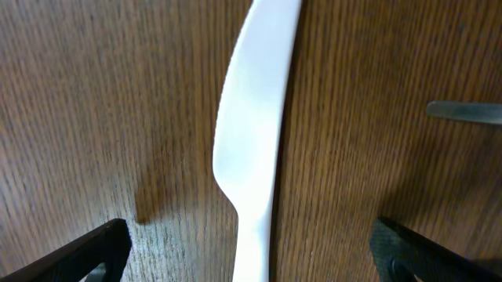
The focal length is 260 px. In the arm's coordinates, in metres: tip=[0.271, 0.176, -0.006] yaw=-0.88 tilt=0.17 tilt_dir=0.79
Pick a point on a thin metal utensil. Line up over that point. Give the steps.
Thin metal utensil: pixel (481, 113)
Going straight down, the gripper lands at: (249, 227)
Error right in the picture ≈ 0.077 m
Error up in the picture ≈ 0.045 m
Picture right, in the arm's axes = (cos(yaw), sin(yaw)) = (cos(-0.88), sin(-0.88)) = (0.637, -0.771)
Picture up, in the arm's axes = (-sin(yaw), cos(yaw)) = (0.771, 0.637)
Move = error right × picture right + error up × picture up = 0.077 × (0.637, -0.771) + 0.045 × (0.771, 0.637) = (0.084, -0.031) m
Goal = tip + move = (0.271, 0.176) + (0.084, -0.031) = (0.355, 0.145) m
Distance to move = √(0.084² + (-0.031)²) = 0.090 m
Lined up already (within 0.02 m)? 0.090 ≥ 0.02, so no
